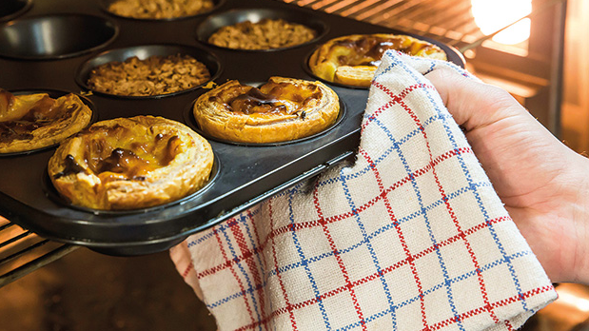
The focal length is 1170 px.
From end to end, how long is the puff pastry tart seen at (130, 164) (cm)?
about 6.9 cm
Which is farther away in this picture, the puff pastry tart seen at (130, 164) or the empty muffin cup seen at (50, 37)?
the empty muffin cup
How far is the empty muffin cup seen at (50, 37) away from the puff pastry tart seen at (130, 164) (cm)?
about 19.4 cm
